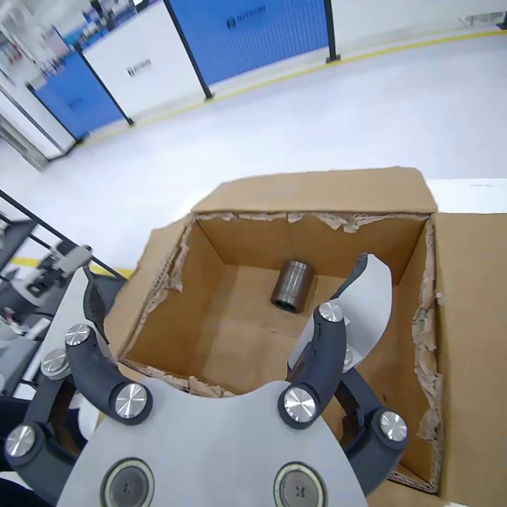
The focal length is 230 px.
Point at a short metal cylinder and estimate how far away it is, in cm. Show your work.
Position in the image: (291, 283)
Opposite edges: (284, 310), (301, 261)
Span in pixels = sqrt((301 - 284)^2 + (310 - 261)^2) = 52 px
Real span ≈ 8.4 cm
Depth = focal length * real span / span in pixels = 230 * 8.4 / 52 = 37.2 cm
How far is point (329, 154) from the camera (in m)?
1.491
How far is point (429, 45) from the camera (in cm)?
173.2
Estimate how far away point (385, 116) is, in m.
1.478
